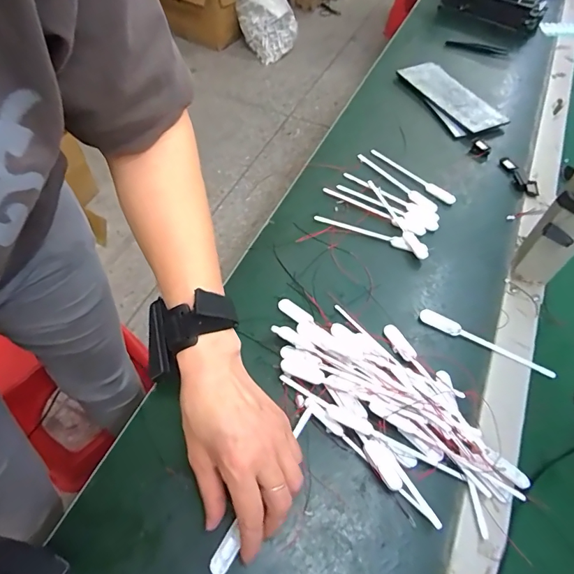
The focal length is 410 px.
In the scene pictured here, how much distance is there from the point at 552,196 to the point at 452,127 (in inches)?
7.16

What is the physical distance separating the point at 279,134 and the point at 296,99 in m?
0.237

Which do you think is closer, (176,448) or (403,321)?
(176,448)

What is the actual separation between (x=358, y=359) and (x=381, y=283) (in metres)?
0.112

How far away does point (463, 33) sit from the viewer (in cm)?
82.5

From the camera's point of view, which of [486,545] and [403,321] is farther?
[403,321]

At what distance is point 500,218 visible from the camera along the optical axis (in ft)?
1.810

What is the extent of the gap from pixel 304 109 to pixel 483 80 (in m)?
1.169

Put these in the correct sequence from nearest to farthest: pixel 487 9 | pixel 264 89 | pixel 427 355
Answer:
pixel 427 355, pixel 487 9, pixel 264 89

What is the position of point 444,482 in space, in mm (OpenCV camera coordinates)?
(139, 172, 364)

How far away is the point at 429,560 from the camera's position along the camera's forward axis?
13.29 inches

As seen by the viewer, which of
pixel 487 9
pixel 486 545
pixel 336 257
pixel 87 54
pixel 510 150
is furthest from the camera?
pixel 487 9

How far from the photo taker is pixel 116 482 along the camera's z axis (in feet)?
1.179

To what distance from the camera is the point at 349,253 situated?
0.513 metres

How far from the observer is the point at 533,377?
43.1 cm

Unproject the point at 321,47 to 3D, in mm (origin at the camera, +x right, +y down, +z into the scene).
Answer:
(173, -1200, 2071)

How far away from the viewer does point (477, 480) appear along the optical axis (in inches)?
14.24

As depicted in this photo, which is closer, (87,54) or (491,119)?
(87,54)

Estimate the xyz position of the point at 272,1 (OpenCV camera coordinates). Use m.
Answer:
(-0.065, -1.304, 1.887)

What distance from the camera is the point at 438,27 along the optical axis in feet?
2.788

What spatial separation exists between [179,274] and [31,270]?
0.217m

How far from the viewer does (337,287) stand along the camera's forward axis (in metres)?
0.480

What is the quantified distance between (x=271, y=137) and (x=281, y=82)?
387 millimetres
